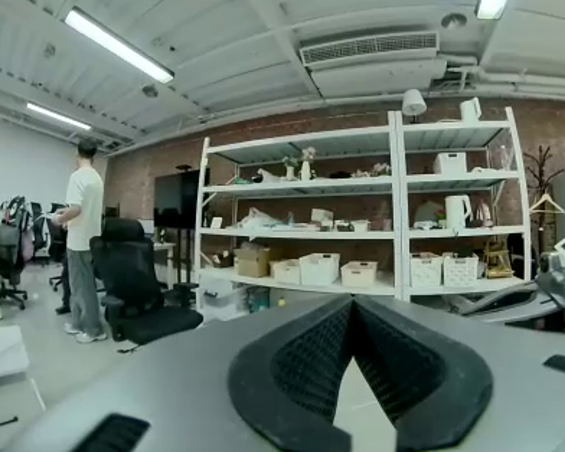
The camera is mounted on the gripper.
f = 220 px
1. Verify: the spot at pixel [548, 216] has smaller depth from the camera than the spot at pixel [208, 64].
Yes
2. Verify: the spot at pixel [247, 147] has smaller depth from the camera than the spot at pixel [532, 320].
No
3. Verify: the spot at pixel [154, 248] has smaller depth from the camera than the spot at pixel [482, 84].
No
